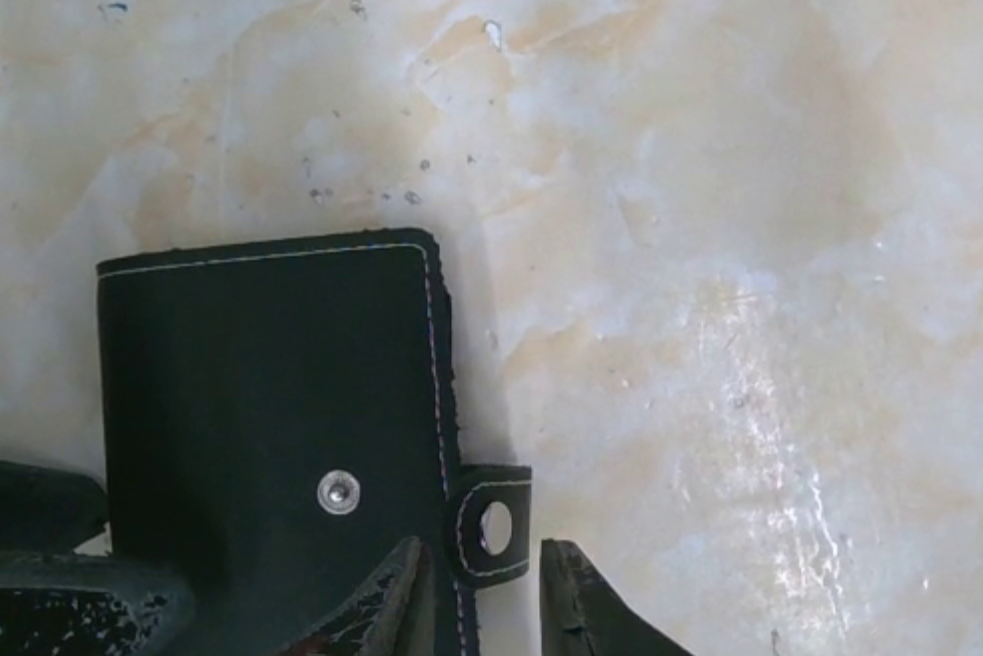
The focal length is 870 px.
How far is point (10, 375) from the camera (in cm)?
19.8
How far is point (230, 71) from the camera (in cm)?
19.1
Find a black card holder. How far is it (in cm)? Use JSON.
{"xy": [284, 465], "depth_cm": 18.0}
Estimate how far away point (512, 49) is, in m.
0.188
